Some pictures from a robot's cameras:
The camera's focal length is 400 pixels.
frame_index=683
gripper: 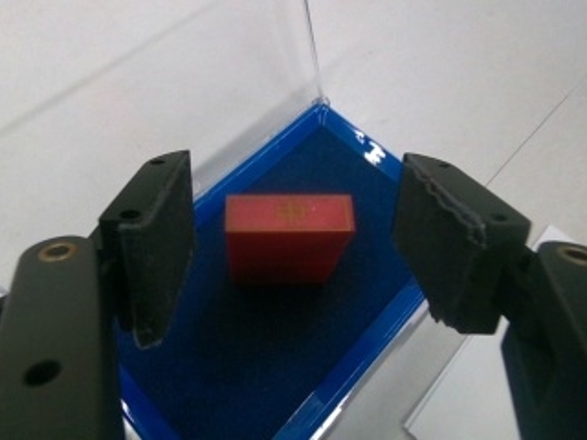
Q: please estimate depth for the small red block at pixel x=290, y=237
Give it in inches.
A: approximately 3.9 in
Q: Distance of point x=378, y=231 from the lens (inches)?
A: approximately 5.8 in
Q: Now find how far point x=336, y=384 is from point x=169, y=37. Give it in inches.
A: approximately 7.2 in
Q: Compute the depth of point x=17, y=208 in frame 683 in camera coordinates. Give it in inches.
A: approximately 6.1 in
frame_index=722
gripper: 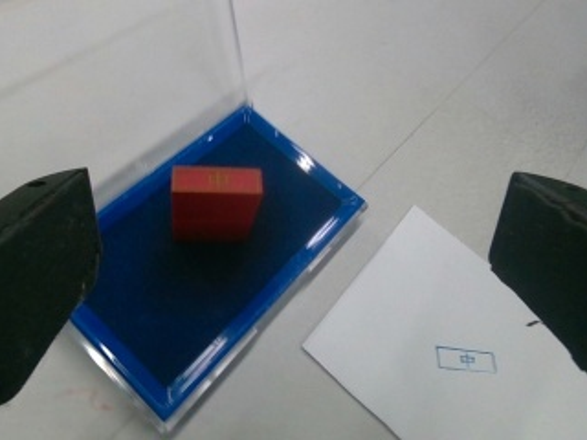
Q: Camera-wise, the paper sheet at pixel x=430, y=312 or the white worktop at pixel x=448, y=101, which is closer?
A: the paper sheet
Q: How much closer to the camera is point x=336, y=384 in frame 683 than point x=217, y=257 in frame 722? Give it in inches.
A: 1.9 in
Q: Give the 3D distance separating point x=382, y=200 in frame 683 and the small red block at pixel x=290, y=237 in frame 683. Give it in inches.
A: approximately 2.6 in
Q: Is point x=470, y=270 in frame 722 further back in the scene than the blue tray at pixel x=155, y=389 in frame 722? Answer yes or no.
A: yes
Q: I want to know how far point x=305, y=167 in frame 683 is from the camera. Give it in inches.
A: approximately 6.2 in
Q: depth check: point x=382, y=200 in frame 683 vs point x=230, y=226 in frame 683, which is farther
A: point x=382, y=200 in frame 683
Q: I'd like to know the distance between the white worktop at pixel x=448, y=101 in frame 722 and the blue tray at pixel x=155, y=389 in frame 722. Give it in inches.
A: approximately 9.9 in
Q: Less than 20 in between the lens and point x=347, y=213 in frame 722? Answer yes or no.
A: yes
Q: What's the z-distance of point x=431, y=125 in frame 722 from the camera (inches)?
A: approximately 10.4 in
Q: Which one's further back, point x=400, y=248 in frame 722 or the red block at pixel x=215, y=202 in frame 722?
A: point x=400, y=248 in frame 722
